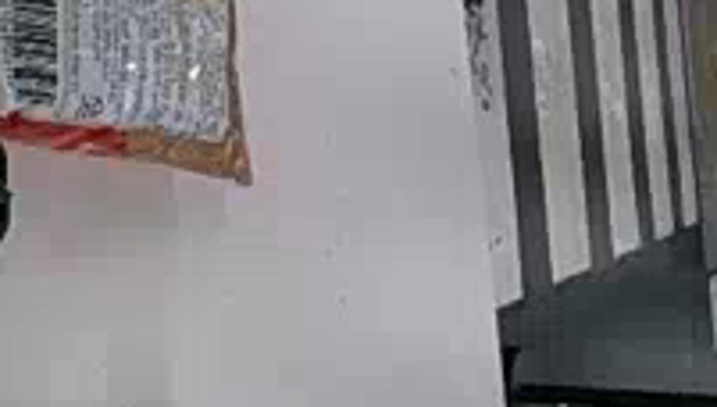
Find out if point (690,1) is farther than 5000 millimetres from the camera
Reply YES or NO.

YES.

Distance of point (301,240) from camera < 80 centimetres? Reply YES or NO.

YES.

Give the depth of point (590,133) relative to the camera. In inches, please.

About 147 inches.

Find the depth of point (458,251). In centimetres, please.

About 57 centimetres.

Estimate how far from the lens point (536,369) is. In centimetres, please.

About 293 centimetres.

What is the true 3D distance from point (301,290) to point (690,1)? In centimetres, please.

About 664 centimetres.

